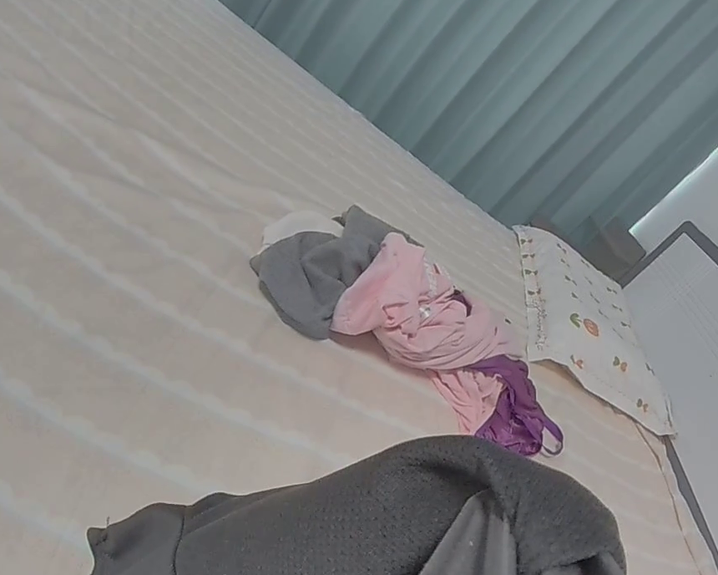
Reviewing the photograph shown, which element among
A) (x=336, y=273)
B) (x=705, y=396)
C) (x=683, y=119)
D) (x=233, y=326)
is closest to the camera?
(x=233, y=326)

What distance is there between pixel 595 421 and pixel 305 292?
24.87 inches

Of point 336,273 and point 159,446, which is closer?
point 159,446

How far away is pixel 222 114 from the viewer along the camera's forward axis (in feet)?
2.611

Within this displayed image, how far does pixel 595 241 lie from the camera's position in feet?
5.169

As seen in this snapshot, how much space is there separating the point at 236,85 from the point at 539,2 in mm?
1081

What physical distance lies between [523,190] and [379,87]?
70.1cm

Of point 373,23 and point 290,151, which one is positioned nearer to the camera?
point 290,151

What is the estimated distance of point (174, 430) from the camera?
375 mm

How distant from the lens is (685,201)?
1.309 meters

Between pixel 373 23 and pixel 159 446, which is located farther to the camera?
pixel 373 23

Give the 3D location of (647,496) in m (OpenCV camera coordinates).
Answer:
(0.520, 0.418, 0.653)

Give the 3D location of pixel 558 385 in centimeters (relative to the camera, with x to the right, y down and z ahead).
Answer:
(38.7, 20.2, 78.9)

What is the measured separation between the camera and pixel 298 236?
0.591 meters

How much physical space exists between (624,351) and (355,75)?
1347mm

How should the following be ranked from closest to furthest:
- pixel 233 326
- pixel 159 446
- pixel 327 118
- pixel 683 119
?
pixel 159 446 → pixel 233 326 → pixel 327 118 → pixel 683 119

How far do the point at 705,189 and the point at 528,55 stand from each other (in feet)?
2.789

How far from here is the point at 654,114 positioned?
131.9cm

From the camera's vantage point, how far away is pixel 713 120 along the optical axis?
124.4cm

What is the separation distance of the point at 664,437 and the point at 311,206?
955mm

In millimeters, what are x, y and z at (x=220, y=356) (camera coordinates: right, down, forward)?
(-142, 69, 456)

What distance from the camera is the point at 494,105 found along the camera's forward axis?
4.877 ft

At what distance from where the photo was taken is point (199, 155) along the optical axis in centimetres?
67.0
